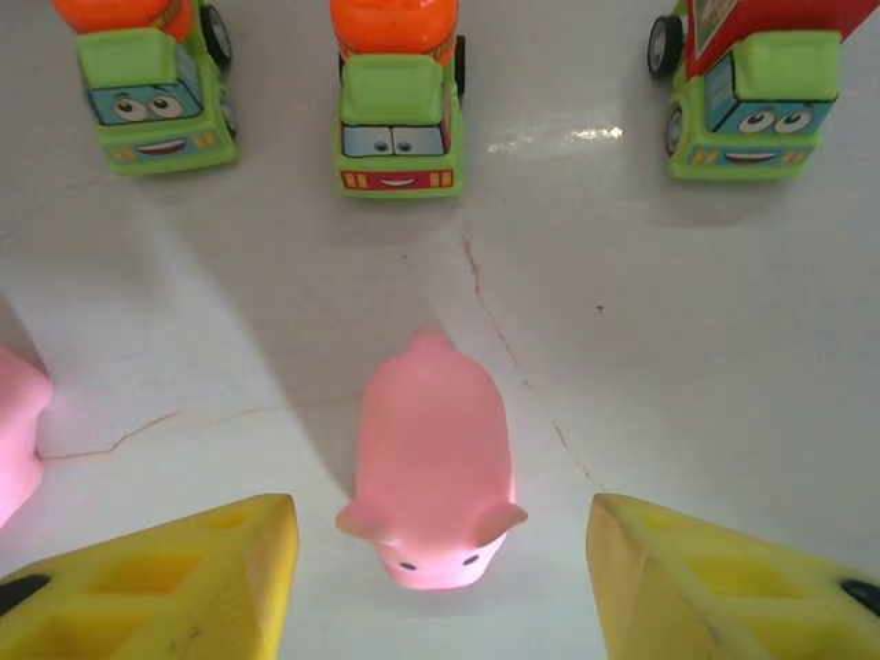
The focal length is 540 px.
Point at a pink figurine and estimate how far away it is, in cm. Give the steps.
Location: (435, 509)
Endpoints: (367, 540), (500, 396)
Span in pixels = sqrt((500 - 367)^2 + (540 - 396)^2) = 196 px
Physical span: about 3.4 cm
Distance = focal length * physical span / span in pixels = 540 * 3.4 / 196 = 9.4 cm
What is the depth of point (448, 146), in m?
0.114
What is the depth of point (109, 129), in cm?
11.9
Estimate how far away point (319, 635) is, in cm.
11.4
